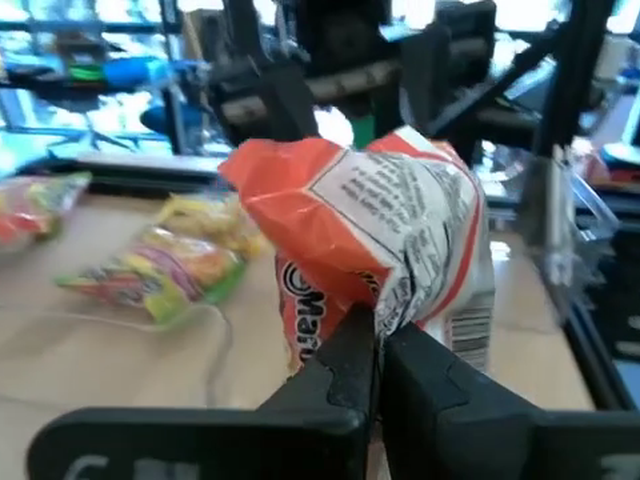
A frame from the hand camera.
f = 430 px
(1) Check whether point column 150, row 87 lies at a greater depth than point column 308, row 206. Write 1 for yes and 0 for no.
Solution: 1
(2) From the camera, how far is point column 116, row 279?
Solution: Estimated at 376 mm.
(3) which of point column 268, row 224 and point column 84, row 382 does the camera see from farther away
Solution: Point column 84, row 382 sits farther back.
